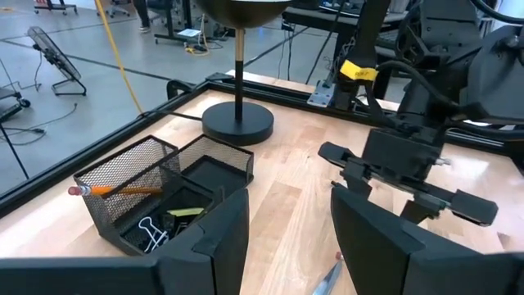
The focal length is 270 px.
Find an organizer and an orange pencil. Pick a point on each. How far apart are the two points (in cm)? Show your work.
Organizer: at (193, 185), depth ~ 35.4 cm
Orange pencil: at (83, 189), depth ~ 22.6 cm
Gap in the image plane ~ 6.3 cm
Depth gap = 35.4 - 22.6 = 12.8 cm
Distance = sqrt(gap in the image plane**2 + depth gap**2) = sqrt(6.3**2 + 12.8**2) = 14.3 cm
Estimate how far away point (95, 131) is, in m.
2.13
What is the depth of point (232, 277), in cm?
7.7
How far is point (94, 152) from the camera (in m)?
0.45
